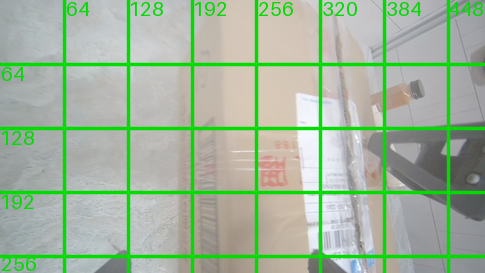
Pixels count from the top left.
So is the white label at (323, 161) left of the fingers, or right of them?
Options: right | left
right
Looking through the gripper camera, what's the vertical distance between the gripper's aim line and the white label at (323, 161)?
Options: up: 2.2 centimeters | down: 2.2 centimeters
up: 2.2 centimeters
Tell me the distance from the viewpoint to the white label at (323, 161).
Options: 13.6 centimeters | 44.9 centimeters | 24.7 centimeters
13.6 centimeters
